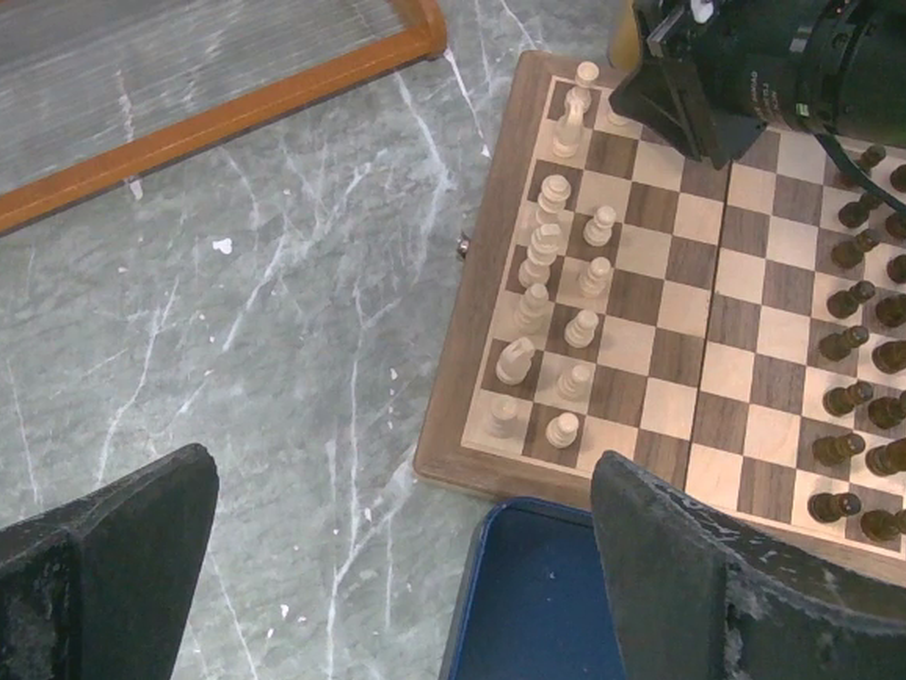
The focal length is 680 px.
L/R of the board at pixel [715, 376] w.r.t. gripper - Right.
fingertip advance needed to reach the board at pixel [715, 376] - 0.162m.
